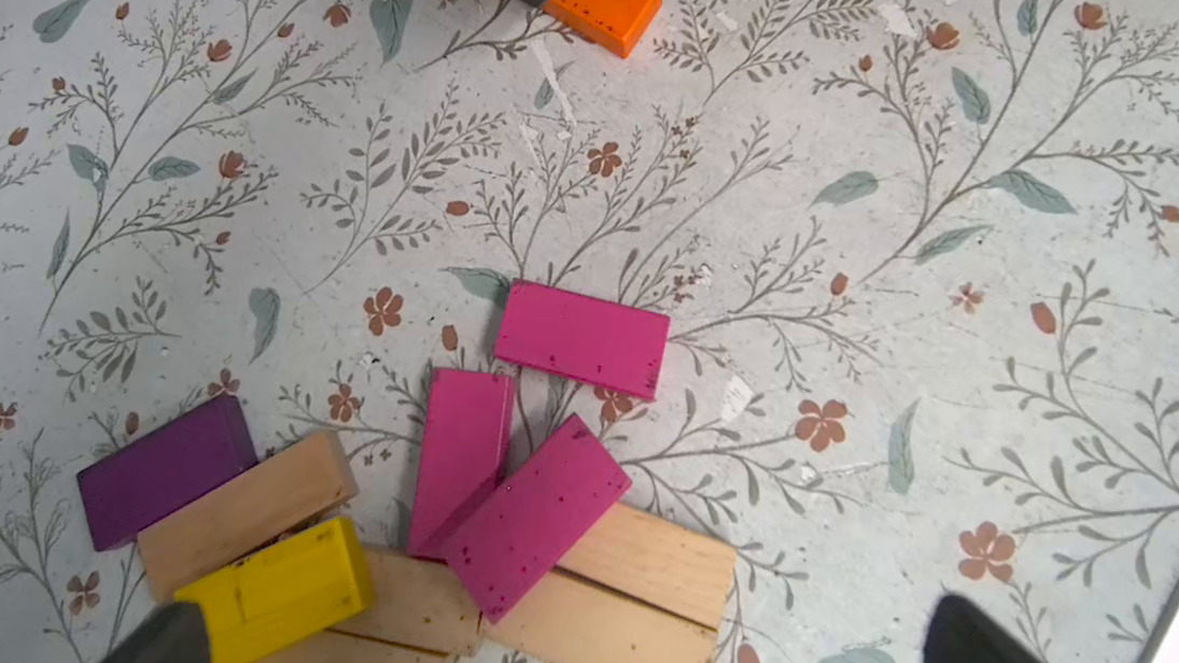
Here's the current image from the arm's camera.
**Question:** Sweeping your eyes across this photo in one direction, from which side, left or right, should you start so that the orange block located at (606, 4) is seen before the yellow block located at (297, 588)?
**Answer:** right

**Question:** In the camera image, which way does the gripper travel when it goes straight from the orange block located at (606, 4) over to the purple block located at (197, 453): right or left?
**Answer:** left

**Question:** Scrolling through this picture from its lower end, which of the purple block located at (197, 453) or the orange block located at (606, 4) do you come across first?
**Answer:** the purple block

